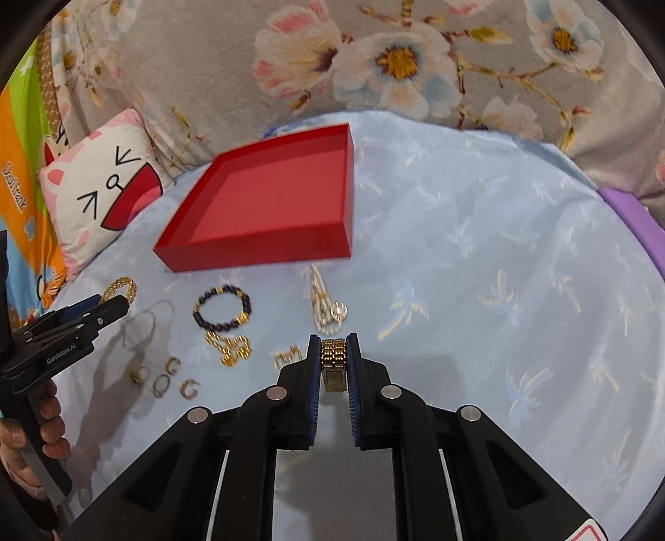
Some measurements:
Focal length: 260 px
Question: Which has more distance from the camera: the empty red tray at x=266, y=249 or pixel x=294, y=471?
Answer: The empty red tray at x=266, y=249.

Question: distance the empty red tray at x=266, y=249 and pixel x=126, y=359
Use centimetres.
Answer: About 20.8 cm.

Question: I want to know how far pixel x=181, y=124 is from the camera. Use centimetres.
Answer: About 44.9 cm.

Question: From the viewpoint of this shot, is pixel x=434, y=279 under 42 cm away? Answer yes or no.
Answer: Yes.

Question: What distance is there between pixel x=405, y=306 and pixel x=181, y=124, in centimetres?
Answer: About 62.5 cm.

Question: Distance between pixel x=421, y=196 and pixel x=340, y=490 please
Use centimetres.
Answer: About 31.0 cm.

